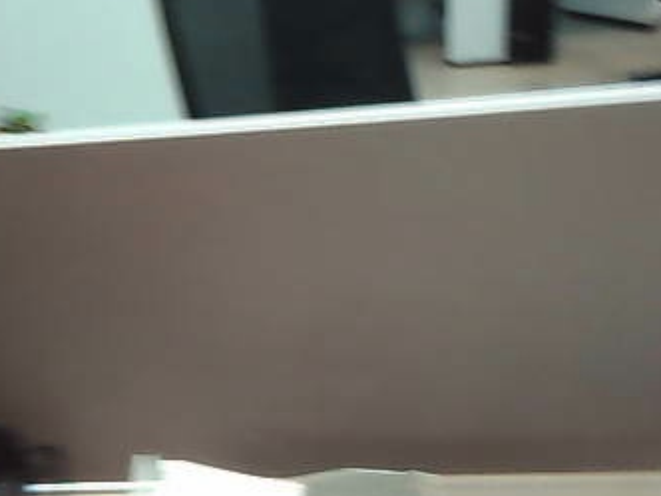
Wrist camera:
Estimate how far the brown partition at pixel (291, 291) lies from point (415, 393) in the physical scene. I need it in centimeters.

About 13.5 centimeters, straight-line.

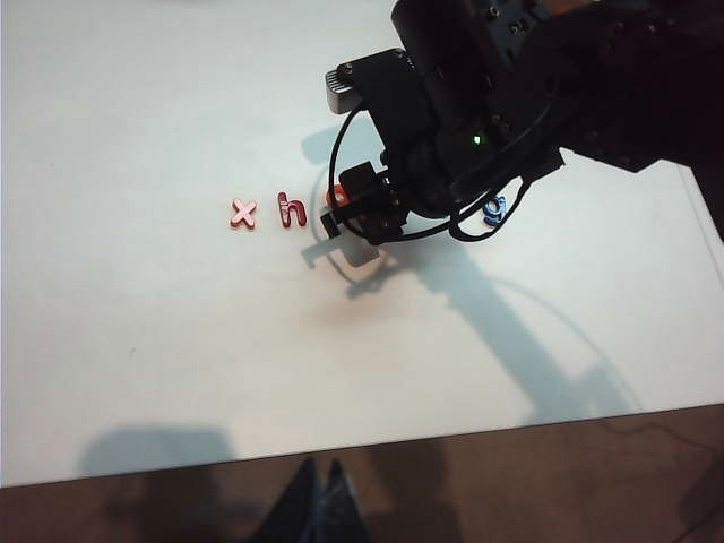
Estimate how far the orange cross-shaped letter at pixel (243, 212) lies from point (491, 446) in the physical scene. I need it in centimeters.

About 88.7 centimeters, straight-line.

